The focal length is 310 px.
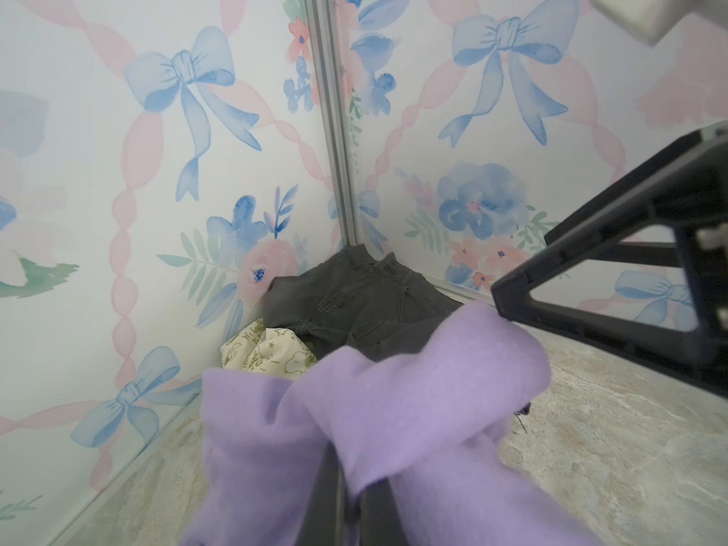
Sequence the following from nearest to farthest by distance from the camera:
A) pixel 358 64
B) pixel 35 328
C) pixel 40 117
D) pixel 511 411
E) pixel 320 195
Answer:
pixel 511 411, pixel 40 117, pixel 35 328, pixel 358 64, pixel 320 195

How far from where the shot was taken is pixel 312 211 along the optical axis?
0.640 meters

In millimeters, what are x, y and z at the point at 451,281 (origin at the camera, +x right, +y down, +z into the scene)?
(190, 19, 686)

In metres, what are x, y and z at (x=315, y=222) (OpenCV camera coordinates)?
(-0.106, -0.100, 0.656)

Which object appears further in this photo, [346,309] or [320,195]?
[320,195]

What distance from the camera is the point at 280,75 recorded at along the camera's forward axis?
1.600 feet

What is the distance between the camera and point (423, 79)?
1.605 feet

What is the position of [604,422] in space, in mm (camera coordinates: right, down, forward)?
(313, 183, 410)

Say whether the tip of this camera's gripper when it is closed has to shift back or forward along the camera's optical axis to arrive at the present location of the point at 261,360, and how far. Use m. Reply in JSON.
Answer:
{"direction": "forward", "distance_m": 0.295}

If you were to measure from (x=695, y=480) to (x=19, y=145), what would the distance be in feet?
2.537

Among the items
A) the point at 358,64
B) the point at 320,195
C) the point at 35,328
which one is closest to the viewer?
the point at 35,328

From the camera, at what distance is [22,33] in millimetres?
257

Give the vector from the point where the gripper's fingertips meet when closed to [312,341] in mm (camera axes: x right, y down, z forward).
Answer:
(-69, 39, 341)

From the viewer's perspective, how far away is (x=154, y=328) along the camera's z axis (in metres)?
0.418

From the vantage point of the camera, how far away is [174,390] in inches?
18.34

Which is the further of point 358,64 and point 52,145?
point 358,64

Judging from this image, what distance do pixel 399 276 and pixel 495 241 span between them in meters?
0.188

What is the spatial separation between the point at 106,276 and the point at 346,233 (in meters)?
0.480

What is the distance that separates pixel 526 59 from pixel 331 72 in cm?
29.8

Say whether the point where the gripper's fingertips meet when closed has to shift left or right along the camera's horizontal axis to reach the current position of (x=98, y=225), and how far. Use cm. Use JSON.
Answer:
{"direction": "left", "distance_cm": 29.8}

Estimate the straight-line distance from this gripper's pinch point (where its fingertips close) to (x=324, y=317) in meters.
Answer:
0.393

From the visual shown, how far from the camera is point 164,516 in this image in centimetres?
36.5

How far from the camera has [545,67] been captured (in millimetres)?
404

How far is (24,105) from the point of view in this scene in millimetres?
268

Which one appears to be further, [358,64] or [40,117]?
[358,64]

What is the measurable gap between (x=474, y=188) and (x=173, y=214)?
1.550 ft

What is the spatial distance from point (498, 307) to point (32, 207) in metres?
0.421
